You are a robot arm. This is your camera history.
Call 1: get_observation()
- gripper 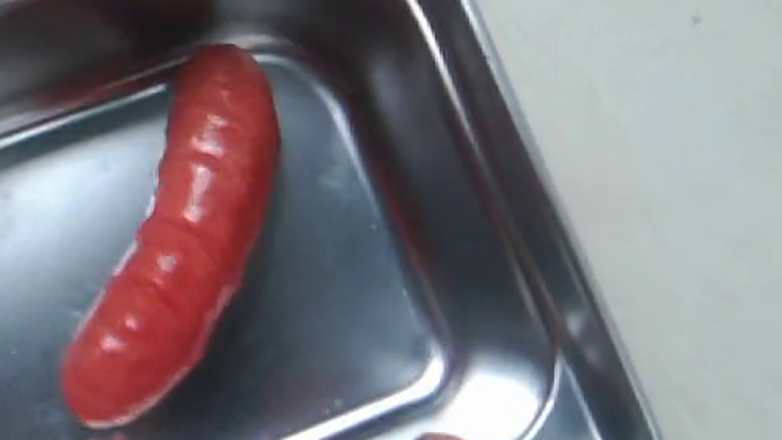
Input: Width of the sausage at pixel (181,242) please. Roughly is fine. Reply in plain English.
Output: The real-world width of the sausage at pixel (181,242) is close to 26 mm.
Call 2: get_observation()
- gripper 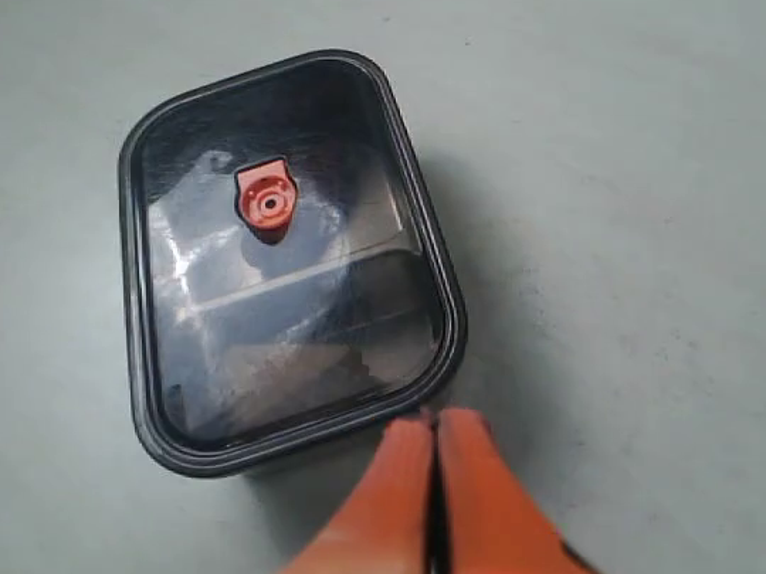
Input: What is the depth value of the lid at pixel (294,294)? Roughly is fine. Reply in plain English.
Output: The distance between the lens and the lid at pixel (294,294) is 324 mm.
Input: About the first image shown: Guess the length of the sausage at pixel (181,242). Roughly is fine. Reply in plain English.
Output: The object referred to as the sausage at pixel (181,242) is roughly 91 mm long.
